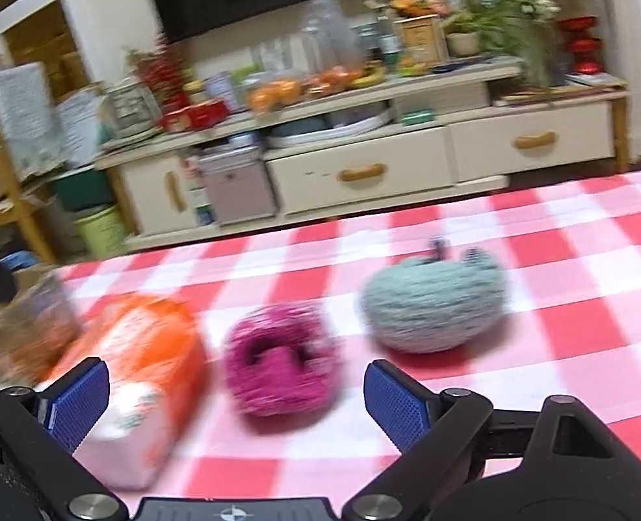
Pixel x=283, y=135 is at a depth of 1.48 metres.
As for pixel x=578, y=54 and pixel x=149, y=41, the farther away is pixel x=149, y=41.
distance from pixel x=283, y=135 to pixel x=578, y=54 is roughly 1.05 metres
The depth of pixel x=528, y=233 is 0.43 metres.
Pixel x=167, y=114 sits 1.52 metres from the camera.
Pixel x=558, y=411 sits 0.08 metres from the camera.
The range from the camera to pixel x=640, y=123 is 1.23 metres.
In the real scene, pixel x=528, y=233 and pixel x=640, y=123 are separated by 1.20 metres, point to point.
